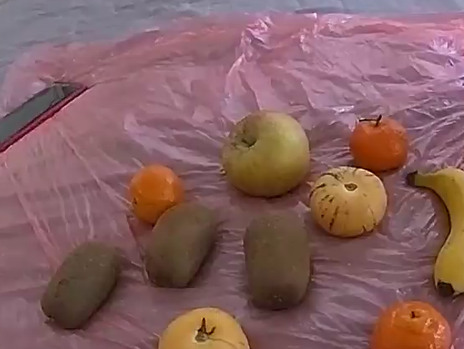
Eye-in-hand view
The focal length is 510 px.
(1) After a 180-degree roll of the camera about its lens axis, is the green apple pictured to the left or right of the banana?
Solution: right
(2) To get the phone sharp after focusing on the banana, would the focus have to move farther out?
Solution: yes
(3) If I'm looking into the lens and want the phone moved next to the banana, do I move it to my right or left?
Solution: left
(4) If this photo were printed on thin paper and viewed through the back against a light, would the green apple appear to the right or left of the phone?
Solution: left
